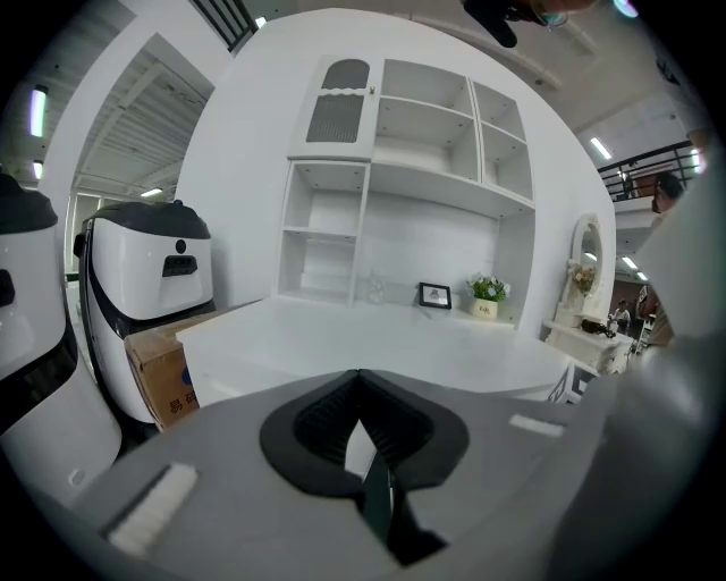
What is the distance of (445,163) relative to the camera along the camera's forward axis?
68.3cm

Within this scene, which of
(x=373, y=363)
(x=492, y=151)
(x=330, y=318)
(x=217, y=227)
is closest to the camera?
(x=373, y=363)

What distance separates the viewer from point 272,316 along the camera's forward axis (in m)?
0.415

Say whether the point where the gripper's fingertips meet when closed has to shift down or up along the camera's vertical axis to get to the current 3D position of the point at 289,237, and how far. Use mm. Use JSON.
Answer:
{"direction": "up", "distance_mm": 241}

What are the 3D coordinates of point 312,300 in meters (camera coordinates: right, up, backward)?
(-0.163, -0.042, -0.584)

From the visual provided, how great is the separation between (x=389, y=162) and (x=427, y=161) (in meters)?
0.370

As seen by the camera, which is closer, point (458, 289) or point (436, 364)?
point (436, 364)

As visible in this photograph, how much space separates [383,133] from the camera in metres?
0.649

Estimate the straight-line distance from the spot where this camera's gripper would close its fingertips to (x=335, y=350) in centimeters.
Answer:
20.9

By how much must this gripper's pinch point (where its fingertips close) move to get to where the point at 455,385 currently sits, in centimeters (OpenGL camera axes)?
(14.2, -9.7, -11.4)

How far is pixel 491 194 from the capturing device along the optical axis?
1.637 ft

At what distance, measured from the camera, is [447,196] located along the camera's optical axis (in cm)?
62.9

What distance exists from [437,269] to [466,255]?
6.75 inches

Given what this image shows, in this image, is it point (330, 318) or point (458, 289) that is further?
point (458, 289)

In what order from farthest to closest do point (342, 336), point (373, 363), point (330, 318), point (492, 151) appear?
point (492, 151) → point (330, 318) → point (342, 336) → point (373, 363)

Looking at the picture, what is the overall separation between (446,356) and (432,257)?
1.832 feet

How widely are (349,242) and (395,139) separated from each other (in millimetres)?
577

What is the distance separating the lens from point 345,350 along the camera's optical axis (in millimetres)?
307

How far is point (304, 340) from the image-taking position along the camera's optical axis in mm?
319

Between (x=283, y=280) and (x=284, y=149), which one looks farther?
(x=284, y=149)

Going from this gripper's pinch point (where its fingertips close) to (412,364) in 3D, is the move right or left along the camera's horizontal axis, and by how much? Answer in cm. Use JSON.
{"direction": "right", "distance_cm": 8.6}

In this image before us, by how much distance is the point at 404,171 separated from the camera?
512mm

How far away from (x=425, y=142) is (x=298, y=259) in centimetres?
83.8

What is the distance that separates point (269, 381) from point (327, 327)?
0.628 feet

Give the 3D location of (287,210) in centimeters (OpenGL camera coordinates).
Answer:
(-24.6, 26.8, -53.4)

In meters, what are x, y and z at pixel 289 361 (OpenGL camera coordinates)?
(-0.109, -0.116, -0.247)

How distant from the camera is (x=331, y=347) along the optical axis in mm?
309
